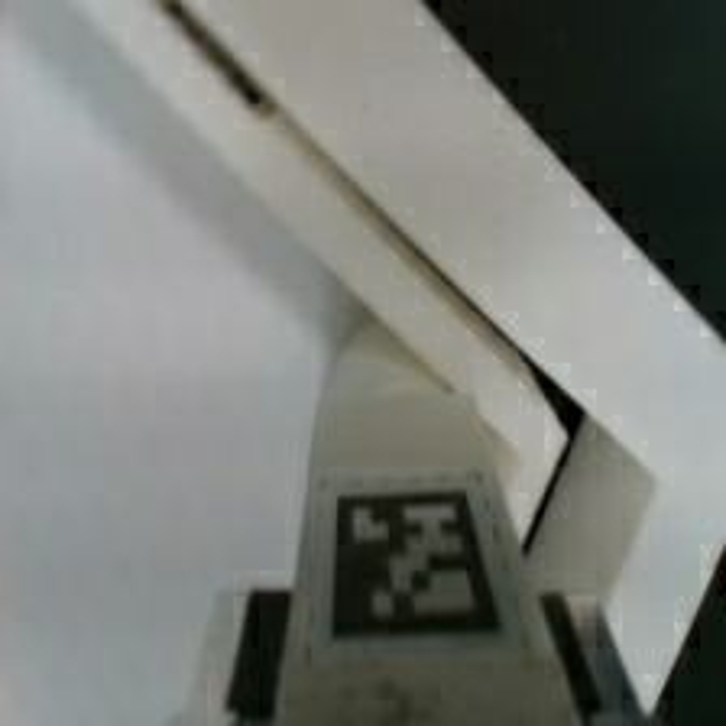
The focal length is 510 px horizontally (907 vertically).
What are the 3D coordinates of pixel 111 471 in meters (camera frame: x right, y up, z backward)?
(-0.064, -0.016, -0.127)

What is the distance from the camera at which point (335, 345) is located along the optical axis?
0.410ft

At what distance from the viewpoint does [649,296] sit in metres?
0.100

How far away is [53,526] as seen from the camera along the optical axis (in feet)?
0.423

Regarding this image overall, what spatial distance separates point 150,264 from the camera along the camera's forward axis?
0.391 feet

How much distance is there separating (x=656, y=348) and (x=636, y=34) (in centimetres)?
4.4

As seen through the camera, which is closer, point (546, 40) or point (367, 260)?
point (367, 260)

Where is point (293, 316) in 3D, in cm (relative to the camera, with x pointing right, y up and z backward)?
(-1.8, 0.6, -12.3)

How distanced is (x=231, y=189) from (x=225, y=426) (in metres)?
0.033

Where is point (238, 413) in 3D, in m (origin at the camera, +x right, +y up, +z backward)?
(-0.032, -0.008, -0.127)

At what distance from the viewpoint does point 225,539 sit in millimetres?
132

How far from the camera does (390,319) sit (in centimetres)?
9.9

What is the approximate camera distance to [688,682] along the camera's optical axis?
15.3 cm

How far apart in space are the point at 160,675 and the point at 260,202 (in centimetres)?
7.7

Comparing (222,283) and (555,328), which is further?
(222,283)

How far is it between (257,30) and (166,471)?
70 millimetres

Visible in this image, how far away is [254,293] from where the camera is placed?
0.399ft

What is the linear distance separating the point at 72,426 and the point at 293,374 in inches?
2.12

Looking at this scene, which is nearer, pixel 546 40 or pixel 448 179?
pixel 448 179

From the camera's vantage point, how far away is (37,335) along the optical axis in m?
0.120
